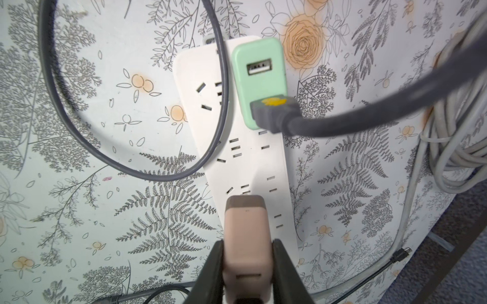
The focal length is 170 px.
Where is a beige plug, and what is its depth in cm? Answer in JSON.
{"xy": [247, 242], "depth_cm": 8.1}
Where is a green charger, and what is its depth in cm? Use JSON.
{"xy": [257, 57], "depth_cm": 8.5}
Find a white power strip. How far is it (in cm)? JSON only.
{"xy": [246, 167], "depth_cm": 15.5}
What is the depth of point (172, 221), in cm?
18.9
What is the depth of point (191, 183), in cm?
18.0
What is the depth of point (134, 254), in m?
0.193
